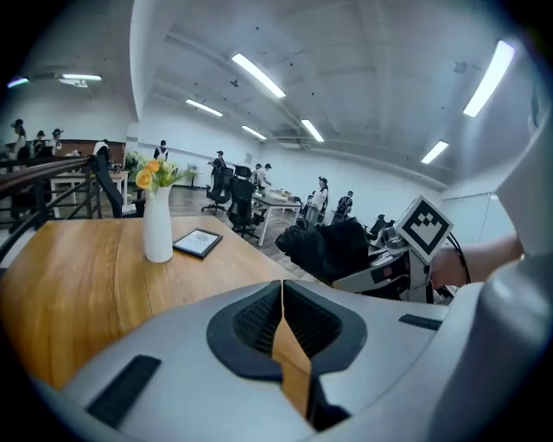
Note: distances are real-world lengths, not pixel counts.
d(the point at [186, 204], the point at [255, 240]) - 229 centimeters
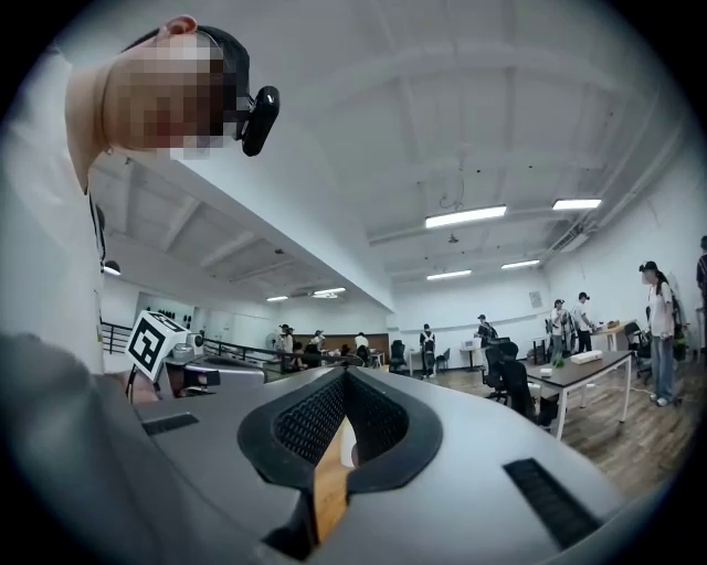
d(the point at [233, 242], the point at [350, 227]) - 292 centimeters
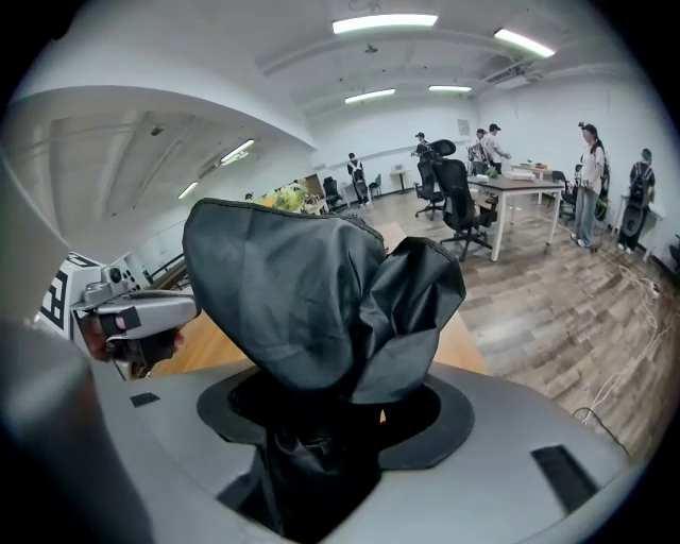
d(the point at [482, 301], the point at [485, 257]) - 67 centimeters
